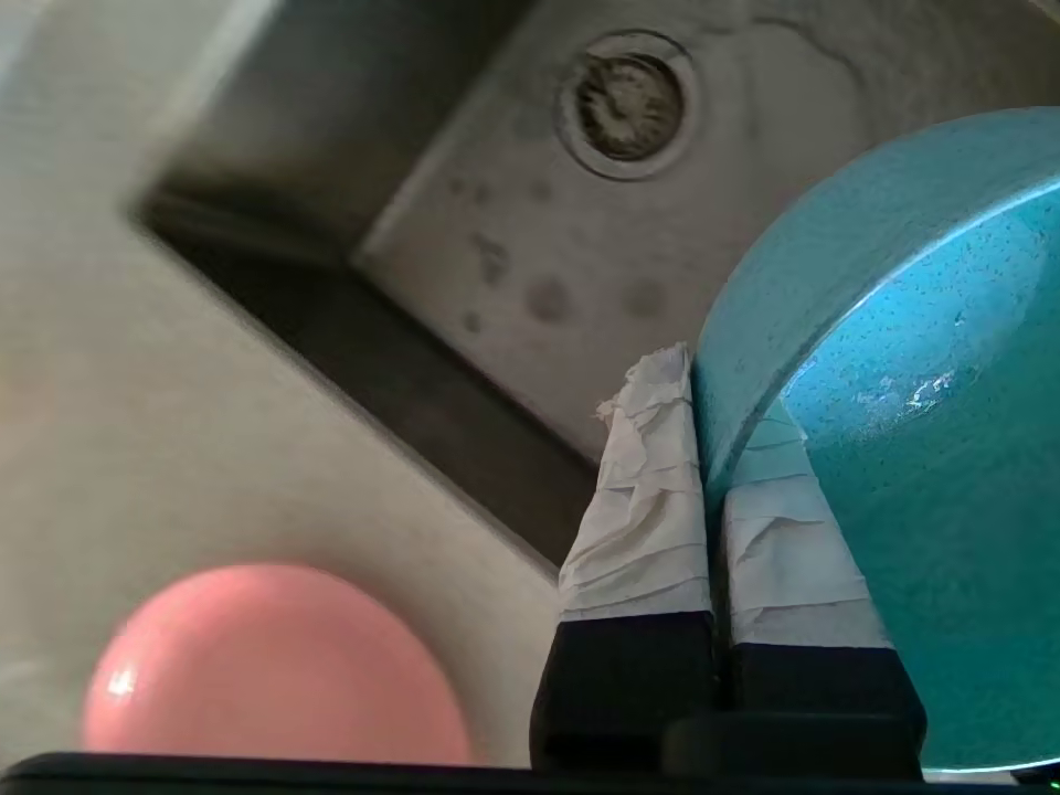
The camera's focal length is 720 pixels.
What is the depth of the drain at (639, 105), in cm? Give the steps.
True size ≈ 10.4 cm
Edges: (559, 105), (697, 105)
Size in pixels = 697 - 559 = 138 px
Depth = focal length · true size / size in pixels = 720 · 10.4 / 138 = 54.3 cm
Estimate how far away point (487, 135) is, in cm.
55.2
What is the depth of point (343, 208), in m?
0.525
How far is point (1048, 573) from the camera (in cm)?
14.7
